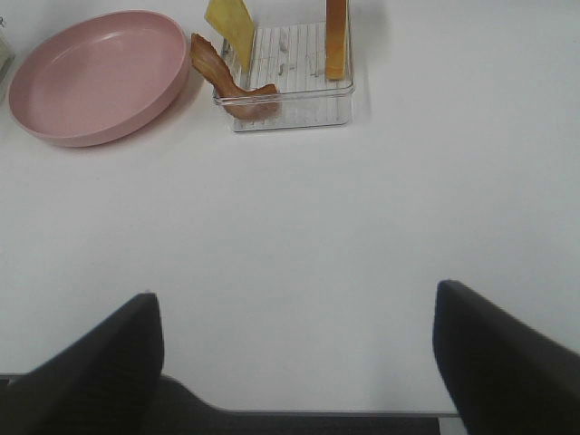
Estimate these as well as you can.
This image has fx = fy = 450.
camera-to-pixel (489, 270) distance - 34.3 cm
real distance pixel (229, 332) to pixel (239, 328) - 0.8 cm
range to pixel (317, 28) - 54.1 cm
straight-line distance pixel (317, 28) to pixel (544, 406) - 52.5 cm
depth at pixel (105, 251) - 40.0 cm
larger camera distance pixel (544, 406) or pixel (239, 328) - pixel (239, 328)
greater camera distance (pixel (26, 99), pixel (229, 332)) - pixel (26, 99)
